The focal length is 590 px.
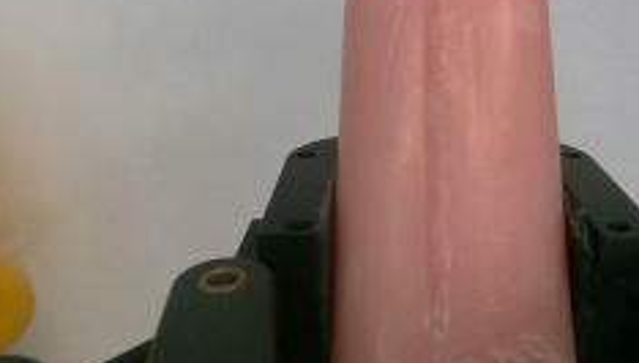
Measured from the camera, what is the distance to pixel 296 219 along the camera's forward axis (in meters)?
0.08

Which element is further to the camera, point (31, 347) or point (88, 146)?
point (88, 146)

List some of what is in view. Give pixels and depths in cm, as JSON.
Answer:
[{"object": "pink sausage-shaped toy", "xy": [446, 186], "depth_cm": 7.9}]

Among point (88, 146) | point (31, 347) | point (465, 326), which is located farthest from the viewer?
point (88, 146)

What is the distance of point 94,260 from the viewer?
18.5cm

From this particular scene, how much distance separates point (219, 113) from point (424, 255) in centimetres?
13.7

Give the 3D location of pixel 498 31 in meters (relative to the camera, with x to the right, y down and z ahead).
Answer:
(0.026, -0.022, 0.084)

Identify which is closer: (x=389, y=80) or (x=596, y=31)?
(x=389, y=80)

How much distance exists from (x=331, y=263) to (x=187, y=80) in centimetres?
13.8

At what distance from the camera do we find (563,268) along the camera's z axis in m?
0.08

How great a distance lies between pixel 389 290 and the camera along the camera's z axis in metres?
0.08

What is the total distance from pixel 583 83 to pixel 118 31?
16.3cm

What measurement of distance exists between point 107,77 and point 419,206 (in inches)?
6.20

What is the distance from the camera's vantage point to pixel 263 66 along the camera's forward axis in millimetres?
209

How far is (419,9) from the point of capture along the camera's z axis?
0.282 ft

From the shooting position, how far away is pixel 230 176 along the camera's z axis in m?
0.19

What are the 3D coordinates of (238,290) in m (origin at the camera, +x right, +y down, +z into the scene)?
(-0.010, 0.014, 0.076)

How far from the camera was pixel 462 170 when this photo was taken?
0.260 ft
